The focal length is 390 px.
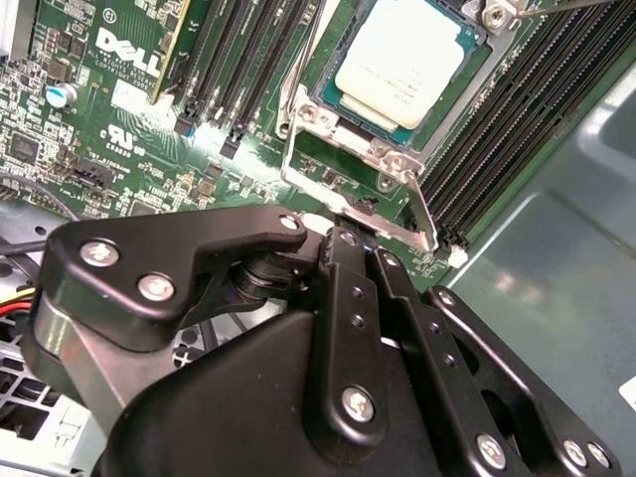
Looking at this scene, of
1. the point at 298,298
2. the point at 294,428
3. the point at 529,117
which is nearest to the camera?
the point at 294,428

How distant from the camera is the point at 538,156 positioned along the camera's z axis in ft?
0.622

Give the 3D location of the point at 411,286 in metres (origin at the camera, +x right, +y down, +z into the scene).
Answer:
(0.029, 0.015, 0.119)

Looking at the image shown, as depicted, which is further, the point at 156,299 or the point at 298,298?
the point at 298,298

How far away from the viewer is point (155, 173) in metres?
0.190

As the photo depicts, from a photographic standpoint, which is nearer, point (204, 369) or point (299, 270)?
point (204, 369)

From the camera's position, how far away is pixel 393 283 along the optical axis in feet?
0.374

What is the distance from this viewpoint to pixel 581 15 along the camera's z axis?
0.159 m

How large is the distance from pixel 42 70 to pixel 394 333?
178 mm

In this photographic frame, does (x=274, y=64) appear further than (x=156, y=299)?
Yes

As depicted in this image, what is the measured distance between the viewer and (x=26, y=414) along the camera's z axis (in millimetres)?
180

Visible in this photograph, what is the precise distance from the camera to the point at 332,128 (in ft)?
0.576

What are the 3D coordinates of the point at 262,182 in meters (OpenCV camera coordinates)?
(-0.026, -0.027, 0.194)

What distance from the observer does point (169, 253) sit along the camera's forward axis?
0.077 m

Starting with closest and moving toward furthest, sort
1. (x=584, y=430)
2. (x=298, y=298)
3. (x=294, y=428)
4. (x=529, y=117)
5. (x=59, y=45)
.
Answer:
1. (x=294, y=428)
2. (x=584, y=430)
3. (x=298, y=298)
4. (x=59, y=45)
5. (x=529, y=117)

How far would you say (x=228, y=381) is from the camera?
2.47 inches

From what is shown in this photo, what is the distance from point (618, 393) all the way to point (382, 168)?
122 mm

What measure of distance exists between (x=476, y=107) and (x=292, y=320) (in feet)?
0.470

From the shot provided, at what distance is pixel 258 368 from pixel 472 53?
0.158 metres

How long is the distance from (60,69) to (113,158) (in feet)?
0.136

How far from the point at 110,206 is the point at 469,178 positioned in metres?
0.180

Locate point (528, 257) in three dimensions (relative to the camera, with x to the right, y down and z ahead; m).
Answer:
(0.098, 0.010, 0.182)

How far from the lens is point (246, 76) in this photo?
0.546ft
